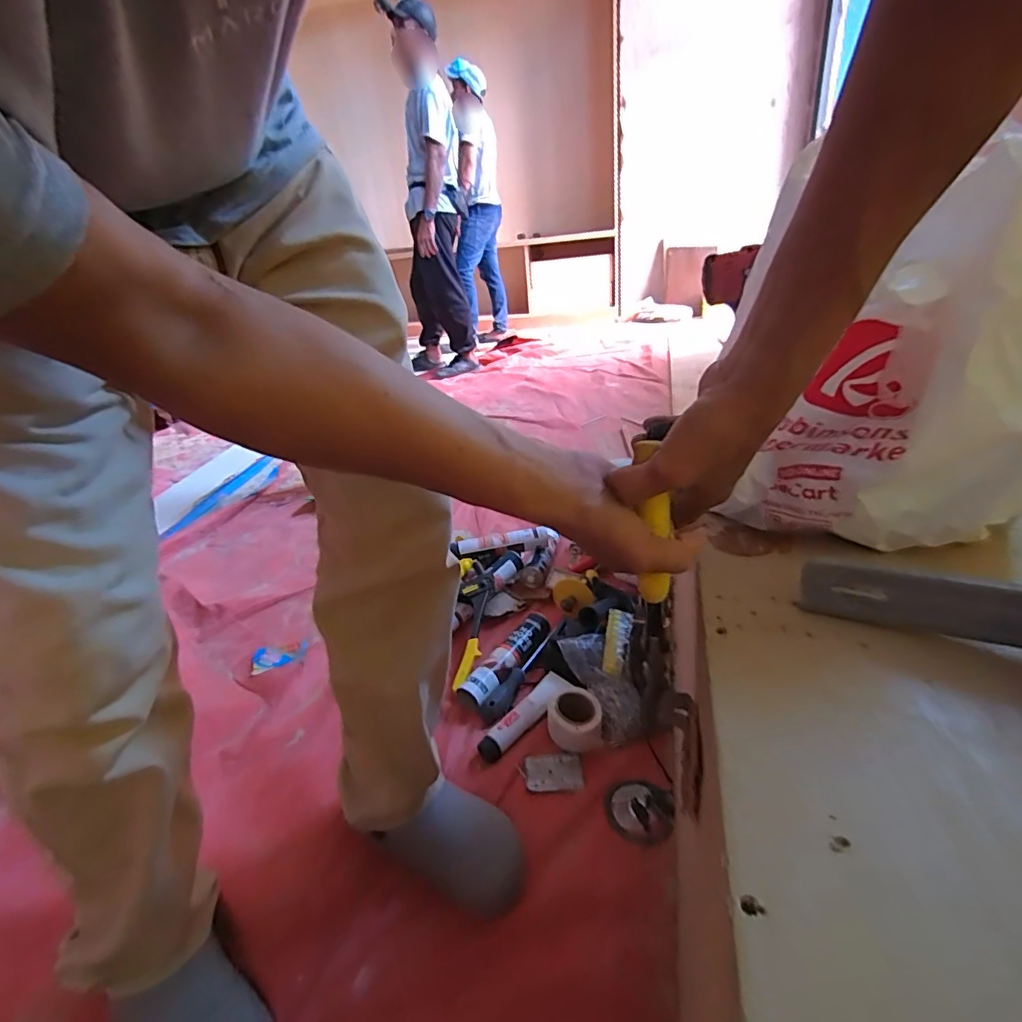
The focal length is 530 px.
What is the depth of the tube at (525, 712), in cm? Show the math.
Opposite edges: (480, 757), (562, 678)
Actual size ≈ 17.3 cm
Size in the image = sqrt((562 - 480)^2 + (757 - 678)^2) = 114 px
Depth = focal length * actual size / size in the image = 530 * 17.3 / 114 = 80.4 cm
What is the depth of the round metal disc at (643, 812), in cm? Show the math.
Opposite edges: (604, 812), (675, 812)
Actual size ≈ 8.9 cm
Size in the image = 675 - 604 = 71 px
Depth = focal length * actual size / size in the image = 530 * 8.9 / 71 = 66.4 cm
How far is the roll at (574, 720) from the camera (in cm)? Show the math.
Opposite edges: (574, 687), (574, 753)
Actual size ≈ 9.8 cm
Size in the image = 753 - 687 = 66 px
Depth = focal length * actual size / size in the image = 530 * 9.8 / 66 = 78.7 cm
